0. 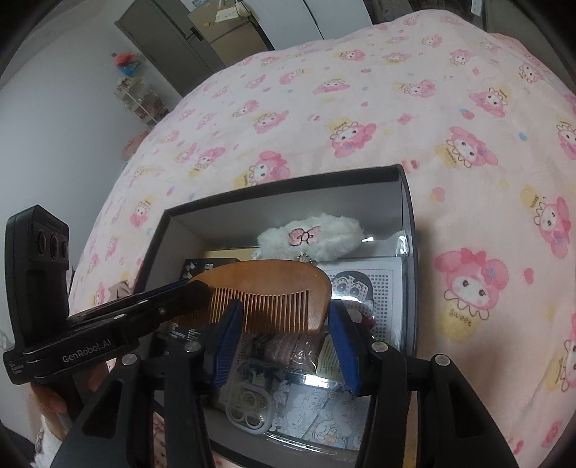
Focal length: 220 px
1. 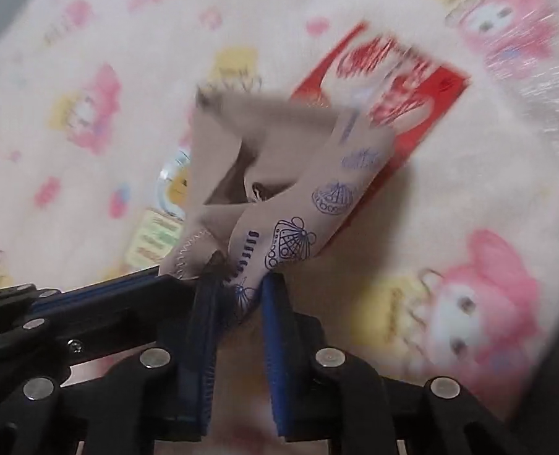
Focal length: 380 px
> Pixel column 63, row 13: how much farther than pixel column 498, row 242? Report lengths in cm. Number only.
24.0
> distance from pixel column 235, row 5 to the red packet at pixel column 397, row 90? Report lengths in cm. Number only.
16.4
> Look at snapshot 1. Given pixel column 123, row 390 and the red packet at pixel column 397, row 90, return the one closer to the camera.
pixel column 123, row 390
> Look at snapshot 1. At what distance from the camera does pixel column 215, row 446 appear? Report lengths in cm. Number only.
18.7
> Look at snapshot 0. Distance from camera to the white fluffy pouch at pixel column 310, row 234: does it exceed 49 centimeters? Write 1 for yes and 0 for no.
0
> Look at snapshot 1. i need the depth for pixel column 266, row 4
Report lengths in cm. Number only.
26.8
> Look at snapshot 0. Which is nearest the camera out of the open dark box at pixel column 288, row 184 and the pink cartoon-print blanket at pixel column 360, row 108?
open dark box
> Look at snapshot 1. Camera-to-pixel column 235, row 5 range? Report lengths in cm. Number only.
28.0
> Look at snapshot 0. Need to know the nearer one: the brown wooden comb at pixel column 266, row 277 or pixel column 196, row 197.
brown wooden comb at pixel column 266, row 277
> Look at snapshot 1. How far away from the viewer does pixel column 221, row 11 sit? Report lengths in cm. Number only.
28.4
